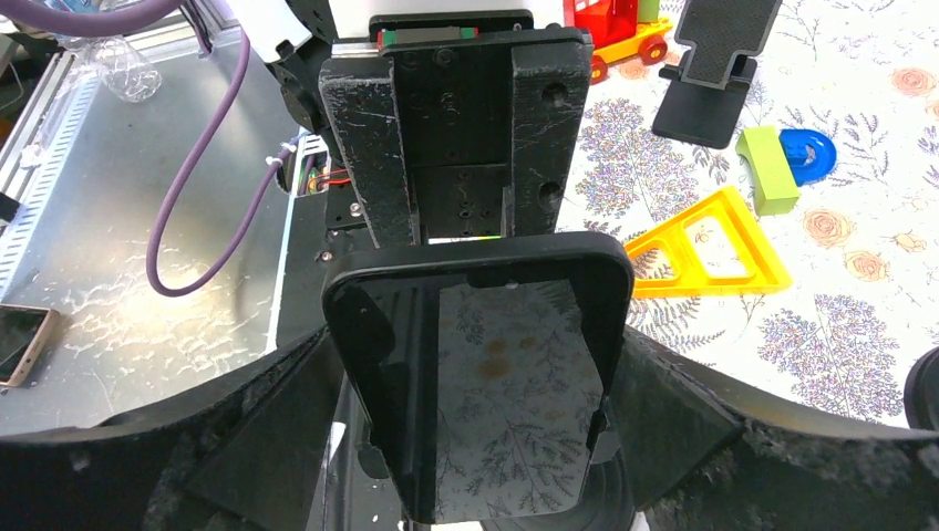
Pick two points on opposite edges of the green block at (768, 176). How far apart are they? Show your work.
Real size ~ 7.9 cm
Opposite edges: (753, 127), (781, 214)
Size in pixels = sqrt((781 - 753)**2 + (214 - 127)**2) = 91 px
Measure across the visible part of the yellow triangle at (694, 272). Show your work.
Real size ~ 9.9 cm
Opposite edges: (652, 297), (762, 233)
Size in pixels = sqrt((762 - 652)**2 + (297 - 233)**2) = 127 px
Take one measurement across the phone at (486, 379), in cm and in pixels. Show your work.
Real size ~ 7.1 cm
Opposite edges: (357, 391), (615, 368)
Size in pixels = sqrt((615 - 357)**2 + (391 - 368)**2) = 259 px
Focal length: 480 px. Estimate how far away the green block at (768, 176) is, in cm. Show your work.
Distance from the camera = focal length * real size / size in pixels = 480 * 7.9 / 91 = 41.7 cm
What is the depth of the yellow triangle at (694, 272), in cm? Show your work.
Distance from the camera = focal length * real size / size in pixels = 480 * 9.9 / 127 = 37.4 cm
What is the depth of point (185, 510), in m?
0.068
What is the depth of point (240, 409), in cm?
8.4
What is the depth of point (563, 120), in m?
0.140
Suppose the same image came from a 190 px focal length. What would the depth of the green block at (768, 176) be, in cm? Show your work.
Distance from the camera = focal length * real size / size in pixels = 190 * 7.9 / 91 = 16.5 cm
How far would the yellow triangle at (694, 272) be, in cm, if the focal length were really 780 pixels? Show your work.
Distance from the camera = focal length * real size / size in pixels = 780 * 9.9 / 127 = 60.8 cm
